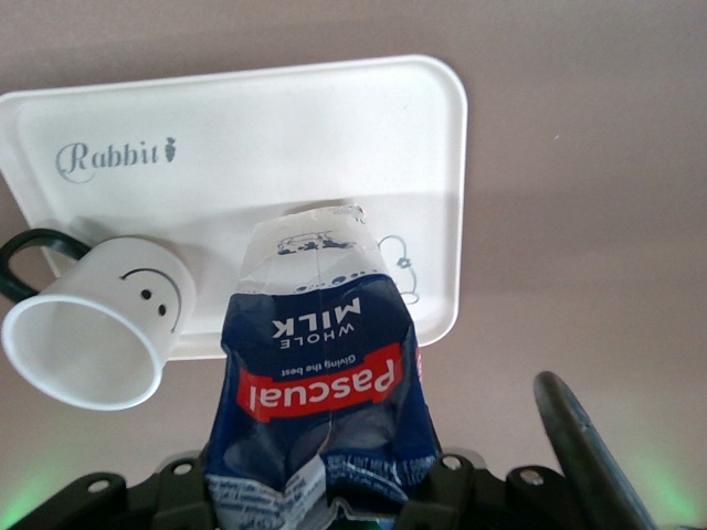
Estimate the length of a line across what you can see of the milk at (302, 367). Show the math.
Physical size ≈ 6.1 cm
Opposite edges: (225, 367), (419, 367)
Size in the image = 419 - 225 = 194 px
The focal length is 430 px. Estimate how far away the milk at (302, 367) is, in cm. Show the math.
Distance from the camera = focal length * physical size / size in the image = 430 * 6.1 / 194 = 13.5 cm
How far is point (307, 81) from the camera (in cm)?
26.1
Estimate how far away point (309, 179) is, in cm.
29.3
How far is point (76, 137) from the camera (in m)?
0.279
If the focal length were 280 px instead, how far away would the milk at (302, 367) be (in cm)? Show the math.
Distance from the camera = focal length * physical size / size in the image = 280 * 6.1 / 194 = 8.8 cm
